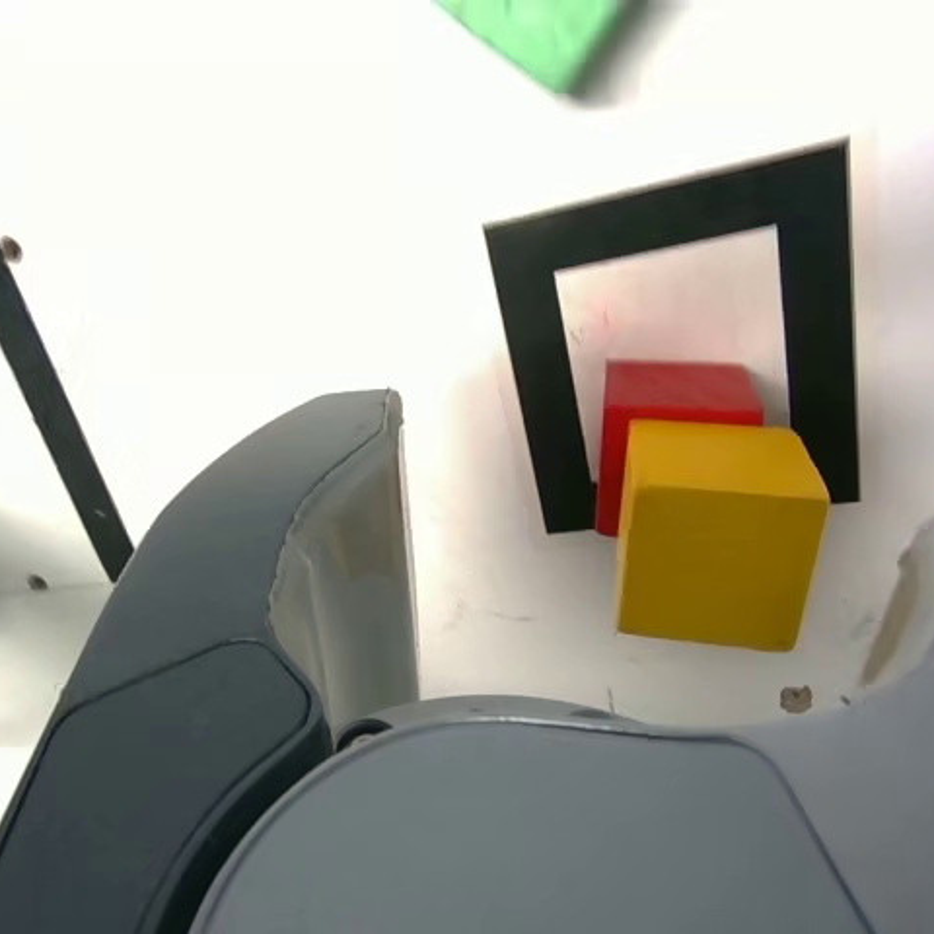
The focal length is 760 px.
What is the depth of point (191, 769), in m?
0.065
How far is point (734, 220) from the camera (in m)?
0.210
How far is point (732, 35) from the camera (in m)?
0.193
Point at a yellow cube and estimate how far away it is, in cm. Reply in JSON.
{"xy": [724, 501], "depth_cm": 16.4}
